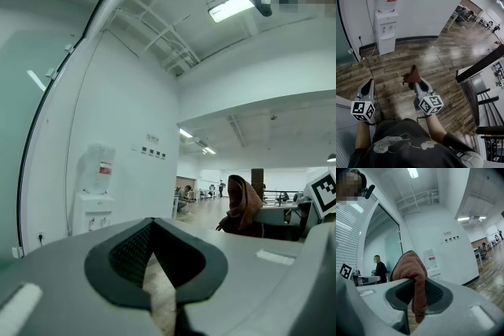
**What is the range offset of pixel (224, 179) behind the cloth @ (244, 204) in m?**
5.29 m

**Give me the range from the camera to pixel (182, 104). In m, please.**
2.03 m

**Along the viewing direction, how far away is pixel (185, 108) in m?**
1.97 m

